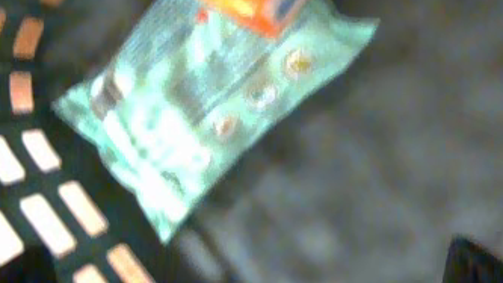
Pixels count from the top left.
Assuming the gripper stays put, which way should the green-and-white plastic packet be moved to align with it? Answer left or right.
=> right
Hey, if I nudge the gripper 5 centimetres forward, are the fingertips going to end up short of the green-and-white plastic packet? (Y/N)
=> Y
